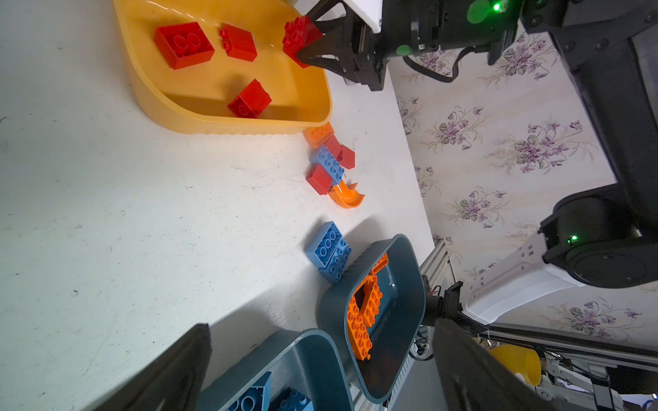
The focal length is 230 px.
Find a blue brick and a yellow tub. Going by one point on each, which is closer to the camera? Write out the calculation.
Blue brick: pixel (323, 157), depth: about 38.7 cm
Yellow tub: pixel (183, 97), depth: about 25.8 cm
Comparison: 25.8 < 38.7
Closer: yellow tub
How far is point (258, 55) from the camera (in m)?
0.341
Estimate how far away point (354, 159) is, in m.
0.463
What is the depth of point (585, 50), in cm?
16.6
